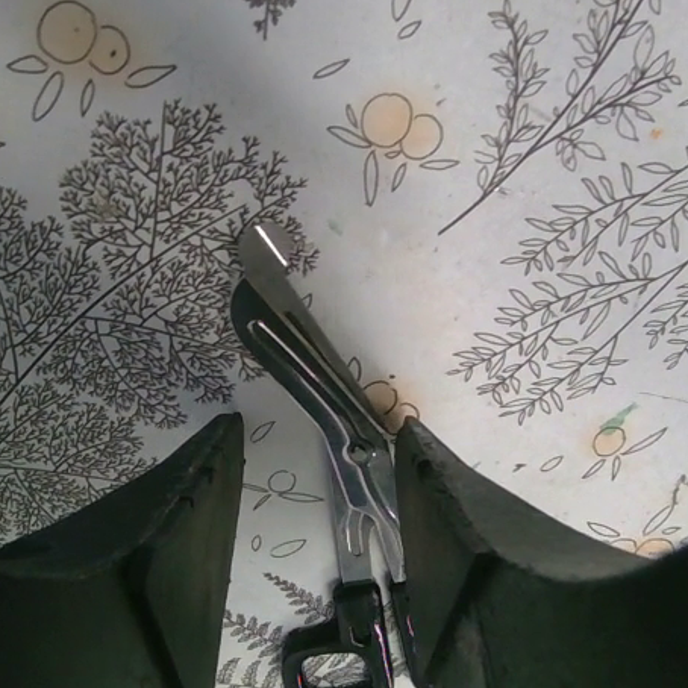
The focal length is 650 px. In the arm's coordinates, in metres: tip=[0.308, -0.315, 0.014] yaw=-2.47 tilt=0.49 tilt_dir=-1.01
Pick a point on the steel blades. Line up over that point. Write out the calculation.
Steel blades: pixel (309, 367)
Where the gripper would land: (316, 425)
Error right in the image ≈ -0.002 m
Error up in the image ≈ 0.015 m
Image right, in the arm's axes = (cos(yaw), sin(yaw)) = (cos(-2.47), sin(-2.47)) = (-0.783, -0.622)
Image up, in the arm's axes = (-sin(yaw), cos(yaw)) = (0.622, -0.783)
Move = error right * image right + error up * image up = -0.002 * (-0.783, -0.622) + 0.015 * (0.622, -0.783) = (0.011, -0.011) m
Goal = tip + move = (0.308, -0.315) + (0.011, -0.011) = (0.319, -0.326) m
Distance to move = sqrt(0.011^2 + (-0.011)^2) = 0.016 m
Lined up before the move (within 0.02 m)? 0.016 < 0.02, so yes
